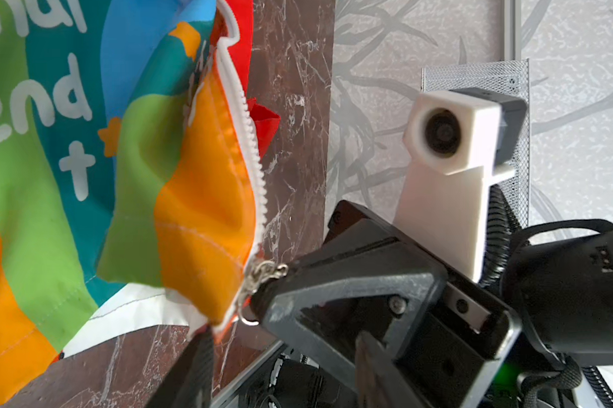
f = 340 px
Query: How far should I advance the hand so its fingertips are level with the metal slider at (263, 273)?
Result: 36mm.
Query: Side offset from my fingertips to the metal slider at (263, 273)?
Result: Left 7mm.
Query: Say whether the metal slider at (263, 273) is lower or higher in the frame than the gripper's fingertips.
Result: Higher.
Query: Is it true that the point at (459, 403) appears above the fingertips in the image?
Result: No.
